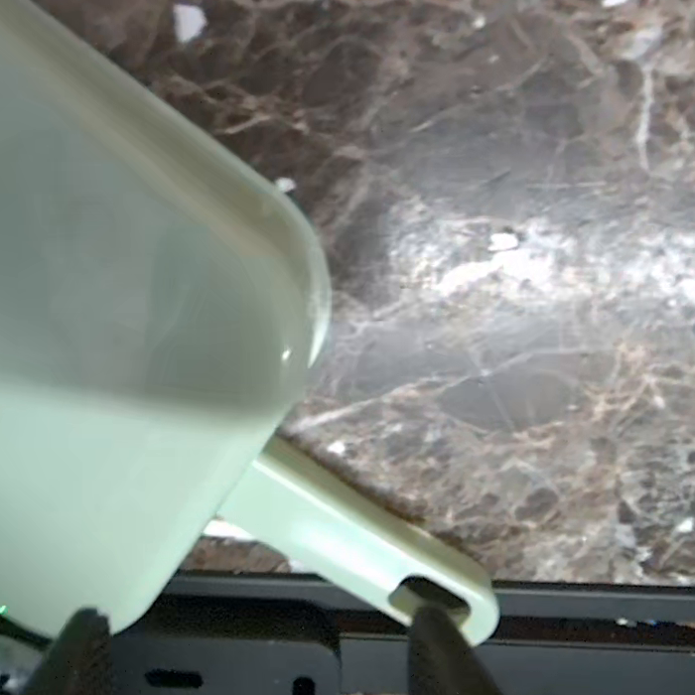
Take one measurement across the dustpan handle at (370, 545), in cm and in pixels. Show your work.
Real size: about 2.2 cm
Opposite edges: (344, 590), (390, 512)
Size in pixels = sqrt((390 - 344)^2 + (590 - 512)^2) = 91 px
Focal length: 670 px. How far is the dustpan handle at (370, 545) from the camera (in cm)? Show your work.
Distance = focal length * real size / size in pixels = 670 * 2.2 / 91 = 16.2 cm
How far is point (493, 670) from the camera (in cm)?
18.8
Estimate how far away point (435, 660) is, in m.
0.082
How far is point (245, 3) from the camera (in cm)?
13.2
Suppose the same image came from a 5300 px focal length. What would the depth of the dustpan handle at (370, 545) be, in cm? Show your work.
Distance = focal length * real size / size in pixels = 5300 * 2.2 / 91 = 128.1 cm
